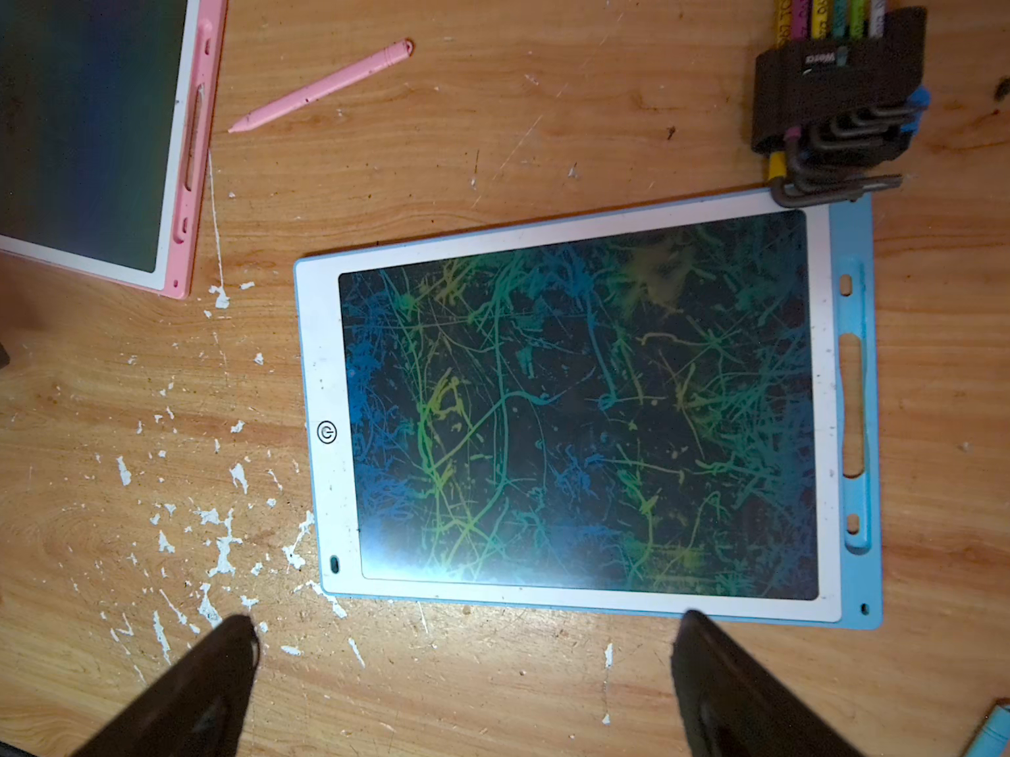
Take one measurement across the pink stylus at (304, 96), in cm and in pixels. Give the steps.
Actual span ~ 12.3 cm
Opposite edges: (229, 132), (413, 45)
Span in pixels = sqrt((413 - 229)**2 + (132 - 45)**2) = 204 px
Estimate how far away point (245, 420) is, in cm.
28.3
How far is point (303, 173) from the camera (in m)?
0.26
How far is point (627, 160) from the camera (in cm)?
21.6
